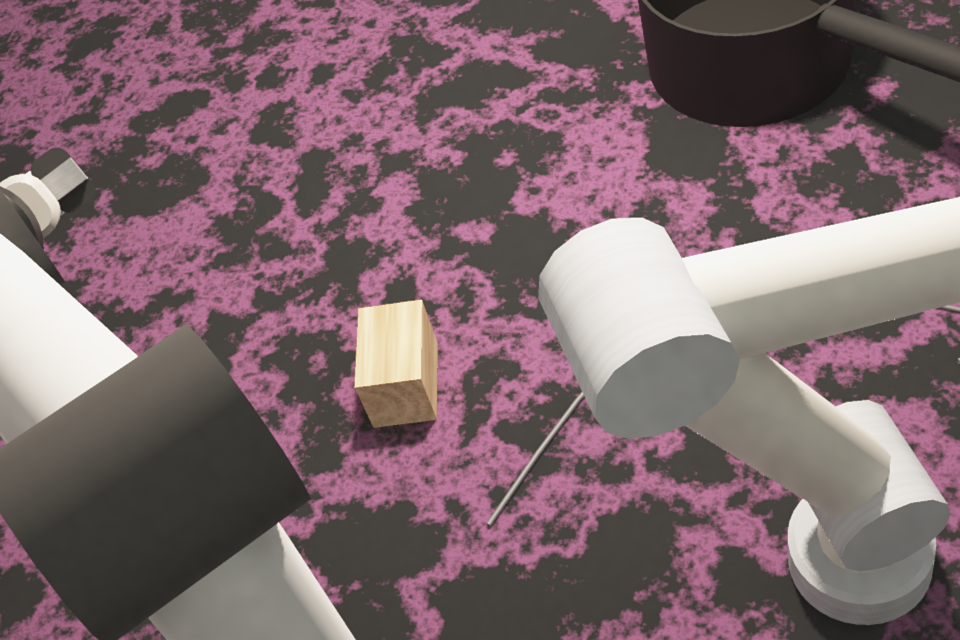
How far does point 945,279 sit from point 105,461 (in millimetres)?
396

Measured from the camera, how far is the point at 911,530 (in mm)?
703

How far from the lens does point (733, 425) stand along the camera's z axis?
591 mm

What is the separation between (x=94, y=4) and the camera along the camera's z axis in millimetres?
1315

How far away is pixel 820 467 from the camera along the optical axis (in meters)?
0.644

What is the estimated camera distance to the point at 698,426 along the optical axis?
59.1cm

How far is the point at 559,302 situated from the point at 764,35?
0.488 meters

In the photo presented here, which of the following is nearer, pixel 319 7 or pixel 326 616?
pixel 326 616

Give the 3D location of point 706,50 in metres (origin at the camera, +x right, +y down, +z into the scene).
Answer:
(0.170, -0.202, 0.984)

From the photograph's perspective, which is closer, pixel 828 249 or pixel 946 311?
pixel 828 249

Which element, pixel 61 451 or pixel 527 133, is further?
pixel 527 133

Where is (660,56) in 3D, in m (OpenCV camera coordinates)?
(0.142, -0.207, 1.031)

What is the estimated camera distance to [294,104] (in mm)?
1160

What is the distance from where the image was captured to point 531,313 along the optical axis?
0.963 m

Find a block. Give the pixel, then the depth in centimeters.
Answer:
[396, 364], 89.4 centimeters

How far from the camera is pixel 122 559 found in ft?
1.167

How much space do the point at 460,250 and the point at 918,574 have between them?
426mm

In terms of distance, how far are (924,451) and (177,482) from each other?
23.57 inches
